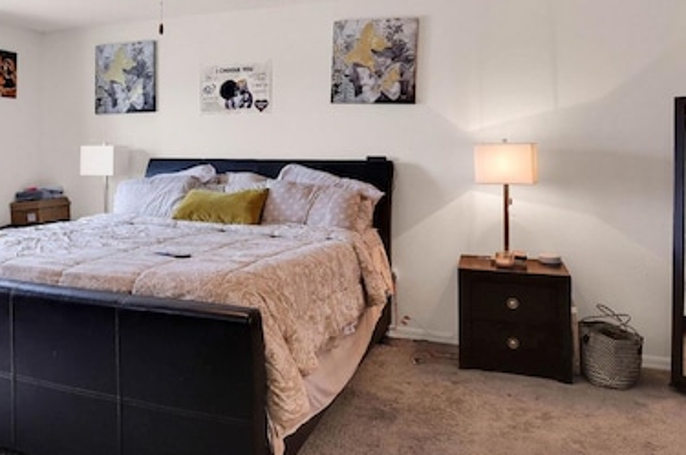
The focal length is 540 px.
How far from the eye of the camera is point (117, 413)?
1845 mm

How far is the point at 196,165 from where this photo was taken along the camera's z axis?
4122 millimetres

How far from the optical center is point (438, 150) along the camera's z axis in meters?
3.77

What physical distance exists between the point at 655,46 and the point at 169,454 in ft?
11.2

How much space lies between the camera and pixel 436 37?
368cm

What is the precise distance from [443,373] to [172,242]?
67.5 inches

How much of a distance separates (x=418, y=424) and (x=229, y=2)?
9.86 feet

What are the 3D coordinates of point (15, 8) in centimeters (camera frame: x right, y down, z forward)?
(-248, -166, 368)

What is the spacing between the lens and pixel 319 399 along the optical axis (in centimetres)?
228

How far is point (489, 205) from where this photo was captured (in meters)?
3.73

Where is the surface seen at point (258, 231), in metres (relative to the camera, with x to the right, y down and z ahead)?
(-0.50, 0.01, 3.15)

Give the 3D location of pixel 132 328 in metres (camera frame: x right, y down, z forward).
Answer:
(-0.71, 0.33, 1.78)

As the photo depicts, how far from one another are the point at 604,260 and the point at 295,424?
8.25 feet

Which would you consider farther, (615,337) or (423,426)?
(615,337)

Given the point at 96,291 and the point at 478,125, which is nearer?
the point at 96,291

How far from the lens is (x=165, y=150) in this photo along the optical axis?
4332 millimetres

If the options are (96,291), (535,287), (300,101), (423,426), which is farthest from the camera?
(300,101)

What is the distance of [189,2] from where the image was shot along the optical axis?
12.3 feet

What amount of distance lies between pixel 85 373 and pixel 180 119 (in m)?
2.80

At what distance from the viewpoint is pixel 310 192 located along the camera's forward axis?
3.52 meters

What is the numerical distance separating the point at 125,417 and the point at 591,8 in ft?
11.2

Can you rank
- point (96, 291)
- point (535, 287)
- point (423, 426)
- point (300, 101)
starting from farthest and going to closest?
point (300, 101) → point (535, 287) → point (423, 426) → point (96, 291)
